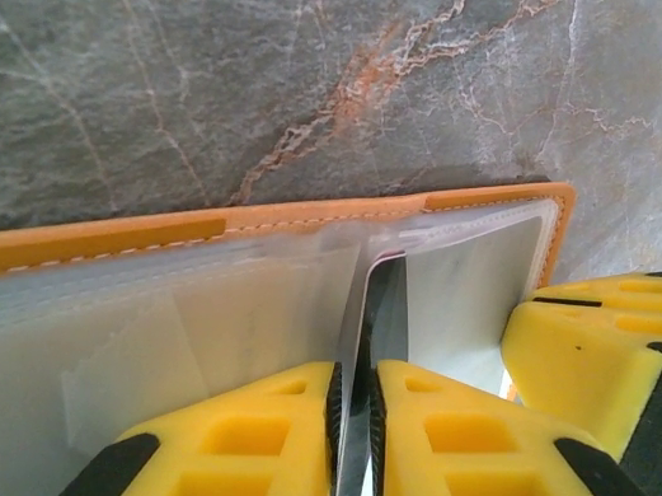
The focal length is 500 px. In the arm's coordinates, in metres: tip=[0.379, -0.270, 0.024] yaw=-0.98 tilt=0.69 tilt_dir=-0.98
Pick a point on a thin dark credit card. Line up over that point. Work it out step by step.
Thin dark credit card: pixel (389, 303)
Going straight down, the gripper lands at: (354, 382)
Gap right in the image ~ 0.009 m
Gap up in the image ~ 0.013 m
Image right, in the arm's axes = (cos(yaw), sin(yaw)) = (cos(-0.98), sin(-0.98)) = (0.557, -0.830)
Image up, in the arm's axes = (-sin(yaw), cos(yaw)) = (0.830, 0.557)
Move = gap right * image right + gap up * image up = 0.009 * (0.557, -0.830) + 0.013 * (0.830, 0.557) = (0.016, 0.000) m
Target = tip + move = (0.379, -0.270) + (0.016, 0.000) = (0.395, -0.270) m
Distance to move = sqrt(0.016**2 + 0.000**2) = 0.016 m
Lined up to begin with (within 0.02 m)? 0.016 < 0.02, so yes
